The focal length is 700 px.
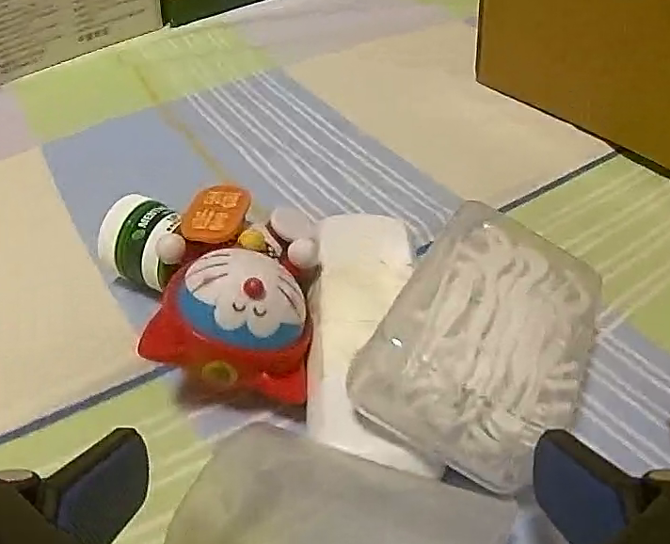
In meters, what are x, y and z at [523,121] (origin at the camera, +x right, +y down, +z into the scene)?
(0.095, -0.076, 0.341)

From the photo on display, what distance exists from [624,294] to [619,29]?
0.128 metres

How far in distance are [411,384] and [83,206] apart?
0.611 ft

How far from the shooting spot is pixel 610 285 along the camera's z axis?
9.76 inches

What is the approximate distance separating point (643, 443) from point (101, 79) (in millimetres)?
340

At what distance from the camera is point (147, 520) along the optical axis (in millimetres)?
178

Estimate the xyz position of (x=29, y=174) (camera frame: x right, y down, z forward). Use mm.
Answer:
(-144, -46, 308)

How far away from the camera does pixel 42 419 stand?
202mm

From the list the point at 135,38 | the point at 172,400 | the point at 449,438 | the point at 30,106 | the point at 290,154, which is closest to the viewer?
the point at 449,438

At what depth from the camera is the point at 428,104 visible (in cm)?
35.3

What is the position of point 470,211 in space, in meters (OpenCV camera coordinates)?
(0.044, -0.020, 0.226)

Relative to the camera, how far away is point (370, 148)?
321 mm

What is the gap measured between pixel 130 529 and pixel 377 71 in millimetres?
288

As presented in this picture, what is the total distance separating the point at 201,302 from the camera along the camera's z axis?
19.2cm

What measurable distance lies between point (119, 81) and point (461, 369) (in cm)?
29.6

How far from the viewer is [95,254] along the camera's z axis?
0.862 feet

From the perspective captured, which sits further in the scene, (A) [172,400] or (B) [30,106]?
(B) [30,106]

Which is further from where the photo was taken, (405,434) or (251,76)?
(251,76)

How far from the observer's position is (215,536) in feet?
0.526

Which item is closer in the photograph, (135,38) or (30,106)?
(30,106)

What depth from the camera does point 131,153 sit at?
31.9 cm

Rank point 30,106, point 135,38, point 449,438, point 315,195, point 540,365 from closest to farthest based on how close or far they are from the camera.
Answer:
1. point 449,438
2. point 540,365
3. point 315,195
4. point 30,106
5. point 135,38

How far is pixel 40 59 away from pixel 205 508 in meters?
0.335
